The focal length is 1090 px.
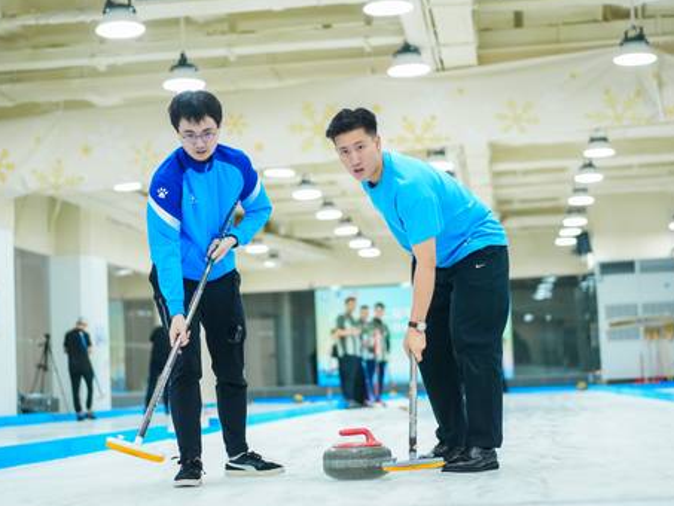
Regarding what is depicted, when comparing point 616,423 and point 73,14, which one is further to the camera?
point 73,14

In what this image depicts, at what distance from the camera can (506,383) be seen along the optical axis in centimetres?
2493

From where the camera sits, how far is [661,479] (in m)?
2.98

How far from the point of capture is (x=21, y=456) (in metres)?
6.18

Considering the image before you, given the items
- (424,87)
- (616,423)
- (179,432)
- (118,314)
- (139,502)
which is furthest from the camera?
(118,314)

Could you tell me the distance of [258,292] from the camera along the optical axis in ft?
94.8

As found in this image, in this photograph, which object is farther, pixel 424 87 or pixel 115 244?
pixel 115 244

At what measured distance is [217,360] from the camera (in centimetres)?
386

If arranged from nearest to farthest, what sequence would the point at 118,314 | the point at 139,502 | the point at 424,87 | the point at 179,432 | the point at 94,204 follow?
1. the point at 139,502
2. the point at 179,432
3. the point at 424,87
4. the point at 94,204
5. the point at 118,314

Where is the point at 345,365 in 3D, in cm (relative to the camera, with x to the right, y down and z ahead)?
(12, 153, 1492)

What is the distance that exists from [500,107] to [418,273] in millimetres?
6525

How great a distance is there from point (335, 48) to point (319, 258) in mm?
15967

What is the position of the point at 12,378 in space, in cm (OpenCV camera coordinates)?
(-480, 186, 1636)

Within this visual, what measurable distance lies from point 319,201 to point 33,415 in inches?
323

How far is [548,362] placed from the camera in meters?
26.8

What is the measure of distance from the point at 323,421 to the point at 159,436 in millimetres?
2035

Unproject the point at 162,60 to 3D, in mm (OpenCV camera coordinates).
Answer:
(-1945, -2154, 12289)

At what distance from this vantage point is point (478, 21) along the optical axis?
11541 mm

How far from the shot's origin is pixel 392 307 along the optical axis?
28391mm

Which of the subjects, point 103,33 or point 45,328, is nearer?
point 103,33

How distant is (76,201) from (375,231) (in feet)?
31.7

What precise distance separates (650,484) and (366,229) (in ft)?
77.3

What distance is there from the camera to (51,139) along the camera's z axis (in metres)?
10.5
